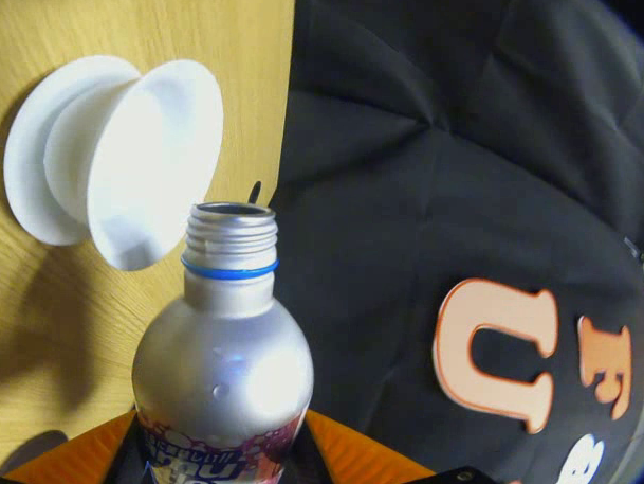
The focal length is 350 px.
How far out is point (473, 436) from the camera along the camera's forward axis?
1.258 feet

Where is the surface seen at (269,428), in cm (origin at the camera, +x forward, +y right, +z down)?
(8.2, -1.1, 5.9)

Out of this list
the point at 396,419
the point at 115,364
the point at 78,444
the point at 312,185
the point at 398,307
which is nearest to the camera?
the point at 78,444

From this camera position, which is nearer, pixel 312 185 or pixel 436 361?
pixel 436 361

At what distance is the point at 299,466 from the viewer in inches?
3.92

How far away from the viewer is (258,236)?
0.273 feet

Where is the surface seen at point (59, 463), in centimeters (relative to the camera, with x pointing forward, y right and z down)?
(5.7, -7.1, 7.6)

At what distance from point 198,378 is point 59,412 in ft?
0.562

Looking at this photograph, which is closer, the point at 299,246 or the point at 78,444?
the point at 78,444

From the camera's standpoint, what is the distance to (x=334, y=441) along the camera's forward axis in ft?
0.332

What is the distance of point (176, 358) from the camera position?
0.252 feet

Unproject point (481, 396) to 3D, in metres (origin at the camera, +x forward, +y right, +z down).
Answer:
(0.425, 0.263, 0.244)

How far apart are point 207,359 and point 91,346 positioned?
159 millimetres

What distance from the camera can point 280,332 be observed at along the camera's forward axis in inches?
3.59

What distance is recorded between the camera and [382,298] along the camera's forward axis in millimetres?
511

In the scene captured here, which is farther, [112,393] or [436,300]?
[436,300]

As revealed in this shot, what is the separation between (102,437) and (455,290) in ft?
1.806

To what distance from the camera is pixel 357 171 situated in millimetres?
649

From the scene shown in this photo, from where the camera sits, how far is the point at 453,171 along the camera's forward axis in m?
0.678

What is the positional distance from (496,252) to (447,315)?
20.0 centimetres

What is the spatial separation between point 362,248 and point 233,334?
19.39 inches

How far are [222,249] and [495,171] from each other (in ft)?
2.485

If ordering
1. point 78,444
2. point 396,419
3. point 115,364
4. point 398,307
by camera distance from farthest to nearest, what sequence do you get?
point 398,307, point 396,419, point 115,364, point 78,444
